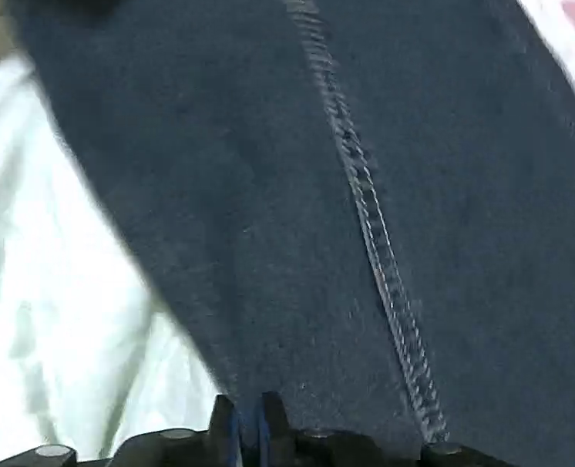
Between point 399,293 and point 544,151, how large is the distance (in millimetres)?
112

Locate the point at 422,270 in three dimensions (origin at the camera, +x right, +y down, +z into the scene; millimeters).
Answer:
(54, 14, 226)

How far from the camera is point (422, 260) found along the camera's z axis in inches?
8.96

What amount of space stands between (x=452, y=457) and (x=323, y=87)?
197 millimetres

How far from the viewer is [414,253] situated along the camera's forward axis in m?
0.23

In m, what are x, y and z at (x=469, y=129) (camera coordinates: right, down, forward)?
(0.085, -0.049, 0.259)

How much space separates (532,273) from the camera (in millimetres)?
217

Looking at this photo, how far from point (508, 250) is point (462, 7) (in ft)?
0.47

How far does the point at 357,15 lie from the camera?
277mm

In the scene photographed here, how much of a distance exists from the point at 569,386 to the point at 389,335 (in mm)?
76

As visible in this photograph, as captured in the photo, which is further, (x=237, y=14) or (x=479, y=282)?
(x=237, y=14)

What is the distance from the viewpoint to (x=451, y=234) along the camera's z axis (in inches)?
9.12

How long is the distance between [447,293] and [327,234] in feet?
0.17

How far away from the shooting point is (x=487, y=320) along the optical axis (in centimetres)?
21.1

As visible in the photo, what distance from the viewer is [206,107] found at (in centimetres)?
24.9

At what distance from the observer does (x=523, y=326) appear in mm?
208

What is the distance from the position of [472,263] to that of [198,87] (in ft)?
0.46

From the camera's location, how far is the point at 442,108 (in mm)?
262

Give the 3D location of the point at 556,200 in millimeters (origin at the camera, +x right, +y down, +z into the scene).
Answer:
(127, -17, 251)
